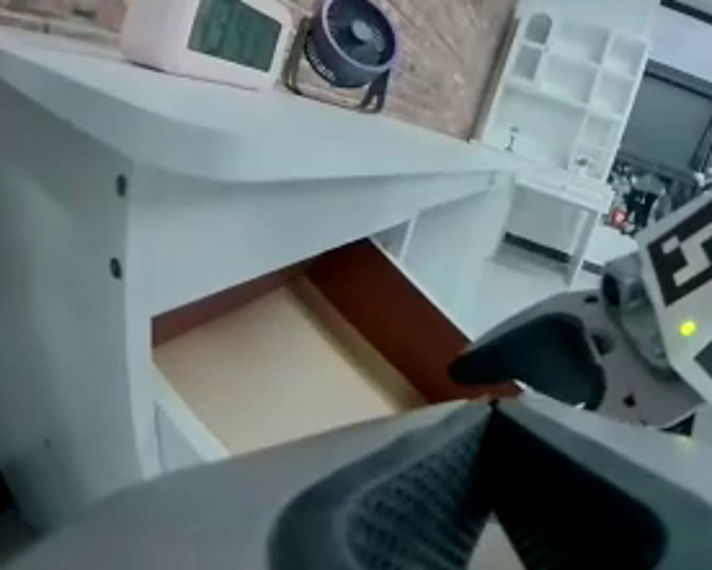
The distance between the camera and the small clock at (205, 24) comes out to 218 mm.
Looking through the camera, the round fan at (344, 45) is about 544 mm away.
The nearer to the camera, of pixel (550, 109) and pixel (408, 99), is pixel (408, 99).
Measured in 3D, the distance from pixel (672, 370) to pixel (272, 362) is 319 mm.
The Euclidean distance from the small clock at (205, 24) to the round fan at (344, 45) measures 392 mm.
